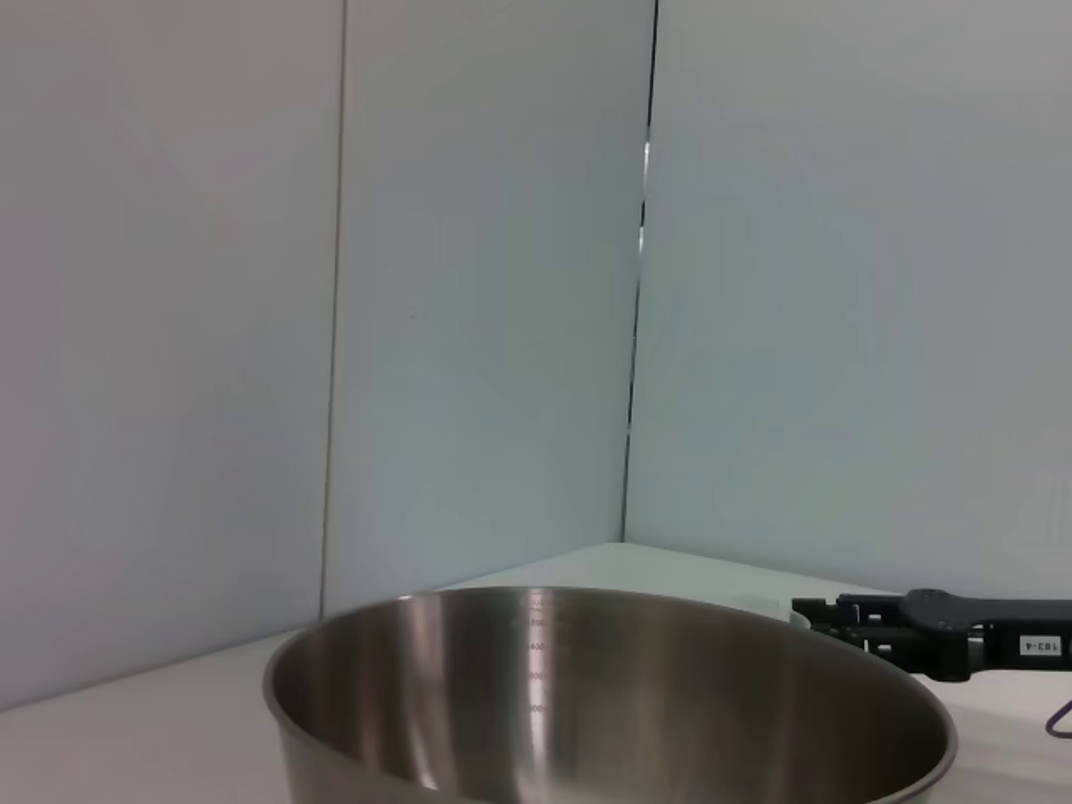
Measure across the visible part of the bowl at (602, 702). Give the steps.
True span ≈ 21.3 cm
Edges: (263, 695), (932, 695)
Span in the image = 932 − 263 = 669 px
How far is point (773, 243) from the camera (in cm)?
91.4
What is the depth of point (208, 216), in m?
0.578
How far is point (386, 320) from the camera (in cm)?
70.5
